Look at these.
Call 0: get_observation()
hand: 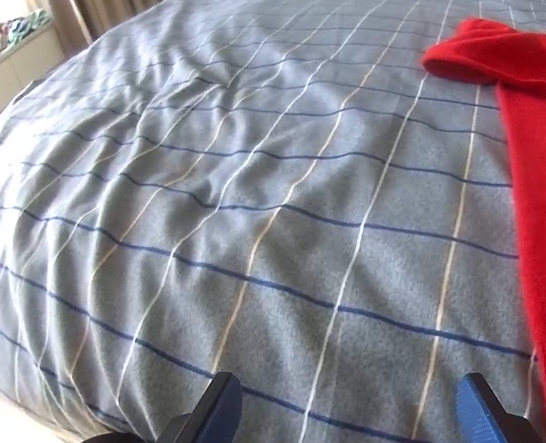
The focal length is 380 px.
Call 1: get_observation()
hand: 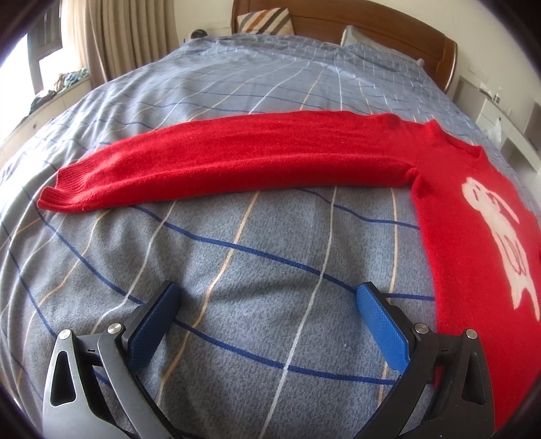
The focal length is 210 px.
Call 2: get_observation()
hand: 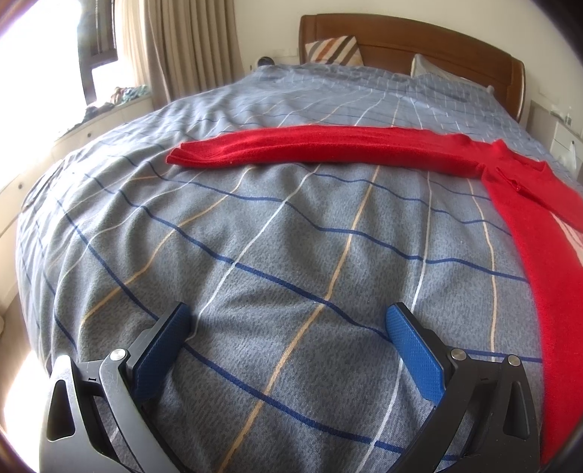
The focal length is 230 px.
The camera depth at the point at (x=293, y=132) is 23.2 centimeters.
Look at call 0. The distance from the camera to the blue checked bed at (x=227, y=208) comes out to 23.4 centimeters.
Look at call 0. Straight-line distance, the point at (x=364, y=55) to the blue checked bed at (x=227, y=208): 23.0 centimeters.
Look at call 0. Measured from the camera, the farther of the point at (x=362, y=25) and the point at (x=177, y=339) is the point at (x=362, y=25).
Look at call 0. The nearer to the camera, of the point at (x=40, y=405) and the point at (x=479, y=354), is the point at (x=479, y=354).
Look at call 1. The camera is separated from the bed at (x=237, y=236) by 10.6 centimeters.
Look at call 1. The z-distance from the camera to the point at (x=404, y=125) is 22.6 centimeters.
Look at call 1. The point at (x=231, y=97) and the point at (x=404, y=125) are 24.2 centimeters apart.
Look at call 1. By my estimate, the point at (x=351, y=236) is 11.2 centimeters from the camera.
